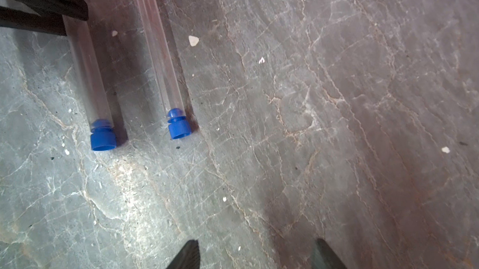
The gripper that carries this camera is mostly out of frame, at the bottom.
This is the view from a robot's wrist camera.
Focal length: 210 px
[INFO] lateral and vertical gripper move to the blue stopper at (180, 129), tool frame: left: 6 centimeters, then up: 2 centimeters
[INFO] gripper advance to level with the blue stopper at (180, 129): 8 centimeters
